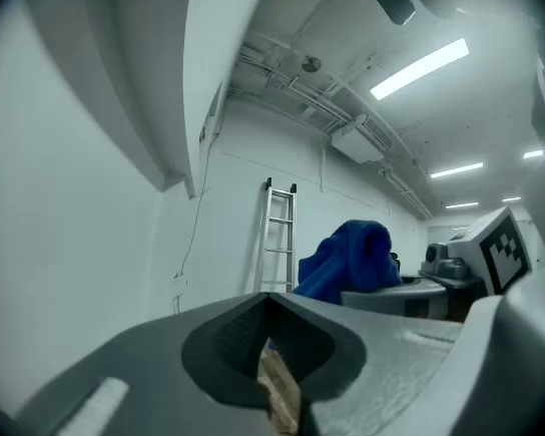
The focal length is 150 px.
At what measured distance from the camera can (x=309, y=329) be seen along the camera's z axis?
0.216 feet

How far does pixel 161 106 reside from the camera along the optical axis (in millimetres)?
335

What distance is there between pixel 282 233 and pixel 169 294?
142.8 cm

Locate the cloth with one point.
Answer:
[351,258]

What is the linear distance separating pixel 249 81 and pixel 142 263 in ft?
7.320

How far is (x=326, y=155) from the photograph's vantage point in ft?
8.124

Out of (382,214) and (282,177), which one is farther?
(382,214)

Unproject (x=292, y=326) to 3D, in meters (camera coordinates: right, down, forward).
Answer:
(0.012, 0.064, 0.078)

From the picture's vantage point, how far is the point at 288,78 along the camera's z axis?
1.452m

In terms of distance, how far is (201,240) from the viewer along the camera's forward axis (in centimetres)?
155.8

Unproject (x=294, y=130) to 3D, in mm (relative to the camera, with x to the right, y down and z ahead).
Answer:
(354, -1406, 2229)

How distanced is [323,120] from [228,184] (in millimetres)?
1935

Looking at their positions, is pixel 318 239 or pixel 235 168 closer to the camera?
pixel 235 168

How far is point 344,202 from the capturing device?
100.86 inches

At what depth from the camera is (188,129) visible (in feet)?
1.637

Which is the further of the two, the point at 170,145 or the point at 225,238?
the point at 225,238

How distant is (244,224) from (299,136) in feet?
5.424

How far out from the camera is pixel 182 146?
56.5 centimetres
